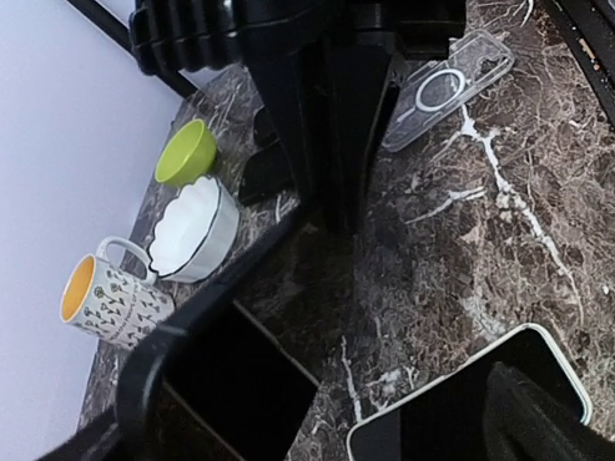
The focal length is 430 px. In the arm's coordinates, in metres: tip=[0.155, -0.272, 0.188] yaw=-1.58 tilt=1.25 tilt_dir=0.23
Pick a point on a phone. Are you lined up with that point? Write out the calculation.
Phone: at (432, 430)
Where the gripper would land if lowered straight down: (517, 435)
Offset right in the image ≈ -0.049 m
Offset up in the image ≈ 0.014 m
Image right, in the arm's axes = (cos(yaw), sin(yaw)) = (cos(-1.58), sin(-1.58)) = (-0.009, -1.000)
Image up, in the arm's axes = (-sin(yaw), cos(yaw)) = (1.000, -0.009)
Move = offset right * image right + offset up * image up = -0.049 * (-0.009, -1.000) + 0.014 * (1.000, -0.009) = (0.014, 0.049) m
Goal = tip + move = (0.155, -0.272) + (0.014, 0.049) = (0.169, -0.223) m
Distance to move = sqrt(0.014^2 + 0.049^2) = 0.051 m
Lined up (within 0.02 m)? 0.051 >= 0.02, so no
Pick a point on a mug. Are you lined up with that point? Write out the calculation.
Mug: at (115, 305)
Where the gripper would land if lowered straight down: (517, 435)
Offset right in the image ≈ -0.353 m
Offset up in the image ≈ 0.154 m
Image right, in the arm's axes = (cos(yaw), sin(yaw)) = (cos(-1.58), sin(-1.58)) = (-0.009, -1.000)
Image up, in the arm's axes = (-sin(yaw), cos(yaw)) = (1.000, -0.009)
Move = offset right * image right + offset up * image up = -0.353 * (-0.009, -1.000) + 0.154 * (1.000, -0.009) = (0.157, 0.352) m
Goal = tip + move = (0.155, -0.272) + (0.157, 0.352) = (0.312, 0.080) m
Distance to move = sqrt(0.157^2 + 0.352^2) = 0.385 m
Lined up (within 0.02 m)? 0.385 >= 0.02, so no
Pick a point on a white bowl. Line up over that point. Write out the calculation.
White bowl: at (201, 221)
Where the gripper would land if lowered straight down: (517, 435)
Offset right in the image ≈ -0.292 m
Offset up in the image ≈ 0.272 m
Image right, in the arm's axes = (cos(yaw), sin(yaw)) = (cos(-1.58), sin(-1.58)) = (-0.009, -1.000)
Image up, in the arm's axes = (-sin(yaw), cos(yaw)) = (1.000, -0.009)
Move = offset right * image right + offset up * image up = -0.292 * (-0.009, -1.000) + 0.272 * (1.000, -0.009) = (0.275, 0.290) m
Goal = tip + move = (0.155, -0.272) + (0.275, 0.290) = (0.430, 0.018) m
Distance to move = sqrt(0.275^2 + 0.290^2) = 0.400 m
Lined up already (within 0.02 m)? 0.400 >= 0.02, so no
